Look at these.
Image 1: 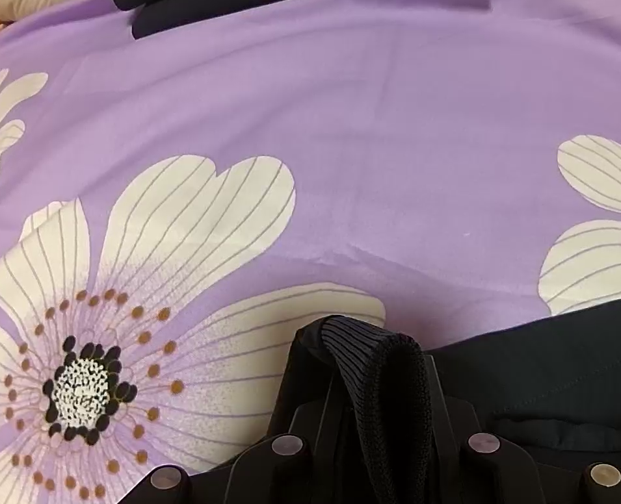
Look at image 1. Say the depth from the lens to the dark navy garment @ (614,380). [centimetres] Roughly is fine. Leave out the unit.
12
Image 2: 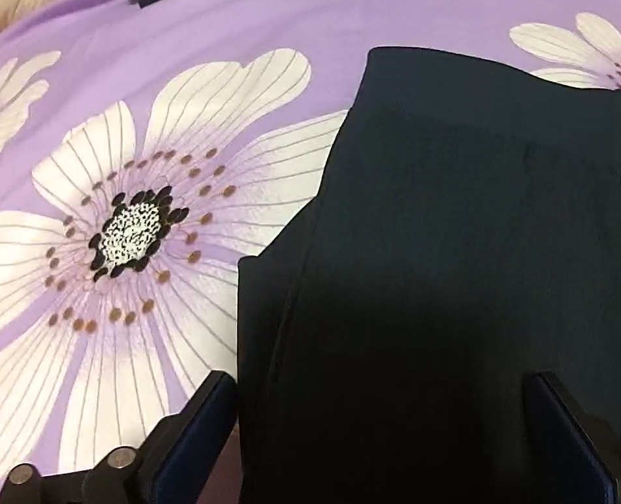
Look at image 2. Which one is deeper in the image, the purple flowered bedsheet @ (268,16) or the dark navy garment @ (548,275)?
purple flowered bedsheet
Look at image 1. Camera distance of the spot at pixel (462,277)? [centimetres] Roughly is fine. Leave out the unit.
16
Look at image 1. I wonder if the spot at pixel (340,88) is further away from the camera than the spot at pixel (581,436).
yes
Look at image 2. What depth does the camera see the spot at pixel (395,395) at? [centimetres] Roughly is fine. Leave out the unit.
12
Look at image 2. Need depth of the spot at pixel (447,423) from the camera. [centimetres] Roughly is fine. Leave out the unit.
11
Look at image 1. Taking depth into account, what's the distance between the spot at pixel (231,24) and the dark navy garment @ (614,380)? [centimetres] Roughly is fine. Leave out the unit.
31
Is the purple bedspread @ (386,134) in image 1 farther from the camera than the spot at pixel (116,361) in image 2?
yes
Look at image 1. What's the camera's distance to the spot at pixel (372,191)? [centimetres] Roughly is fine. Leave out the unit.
18
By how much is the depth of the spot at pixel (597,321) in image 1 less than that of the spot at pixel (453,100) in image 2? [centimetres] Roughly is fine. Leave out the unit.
3
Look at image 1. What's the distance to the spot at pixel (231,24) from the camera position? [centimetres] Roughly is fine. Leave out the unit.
25
